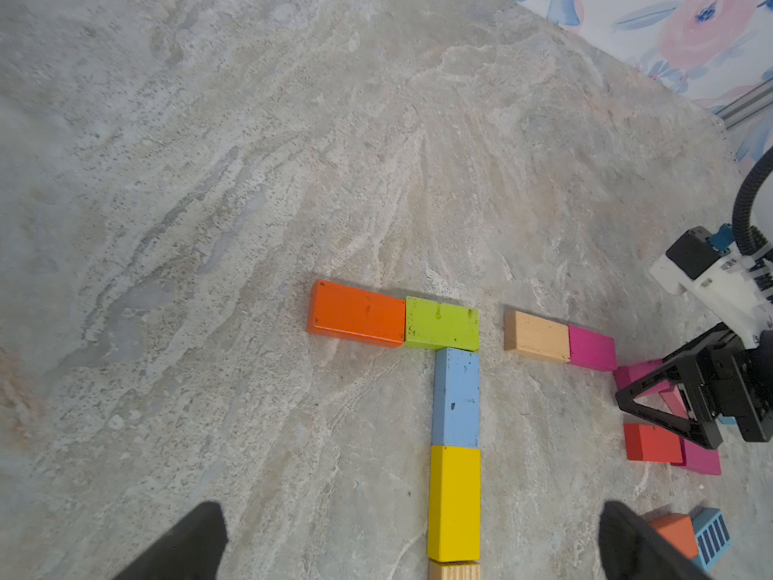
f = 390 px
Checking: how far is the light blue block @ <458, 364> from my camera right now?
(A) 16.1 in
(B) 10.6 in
B
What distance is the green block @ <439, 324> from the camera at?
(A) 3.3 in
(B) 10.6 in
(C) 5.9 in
B
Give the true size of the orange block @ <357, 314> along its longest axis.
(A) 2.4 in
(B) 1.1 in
A
